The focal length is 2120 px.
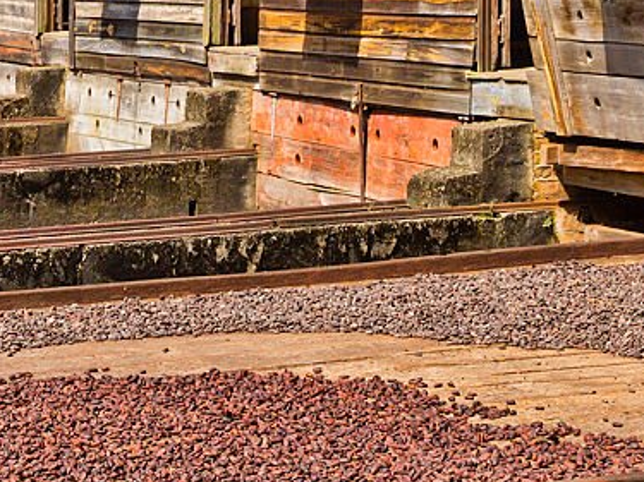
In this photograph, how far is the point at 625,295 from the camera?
26.3 ft

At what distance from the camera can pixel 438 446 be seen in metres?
5.67

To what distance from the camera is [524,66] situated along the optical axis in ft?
47.2

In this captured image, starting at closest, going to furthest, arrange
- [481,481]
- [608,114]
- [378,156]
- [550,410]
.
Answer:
[481,481], [550,410], [608,114], [378,156]

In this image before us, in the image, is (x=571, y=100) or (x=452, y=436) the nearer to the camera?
(x=452, y=436)

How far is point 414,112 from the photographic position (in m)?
14.8

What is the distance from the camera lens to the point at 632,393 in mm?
6459

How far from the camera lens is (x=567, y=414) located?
619 cm

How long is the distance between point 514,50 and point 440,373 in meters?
7.69

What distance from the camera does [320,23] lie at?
52.6 feet

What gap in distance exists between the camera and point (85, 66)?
2073cm

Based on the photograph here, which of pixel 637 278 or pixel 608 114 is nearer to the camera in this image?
pixel 637 278

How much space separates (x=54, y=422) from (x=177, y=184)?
30.5ft

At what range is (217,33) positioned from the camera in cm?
1819

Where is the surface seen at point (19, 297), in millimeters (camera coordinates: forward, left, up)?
(8369, 1173, -218)

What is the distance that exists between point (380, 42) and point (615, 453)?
32.0 feet

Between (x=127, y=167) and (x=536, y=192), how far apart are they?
10.3 feet

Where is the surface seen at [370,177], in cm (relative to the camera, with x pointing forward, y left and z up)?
(1560, -35, 47)

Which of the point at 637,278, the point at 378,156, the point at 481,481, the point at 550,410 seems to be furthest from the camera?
the point at 378,156

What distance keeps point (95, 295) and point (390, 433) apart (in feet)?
9.28

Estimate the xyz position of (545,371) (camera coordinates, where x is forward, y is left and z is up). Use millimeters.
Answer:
(6850, -723, -424)

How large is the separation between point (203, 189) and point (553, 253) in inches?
262

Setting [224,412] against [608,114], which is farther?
[608,114]
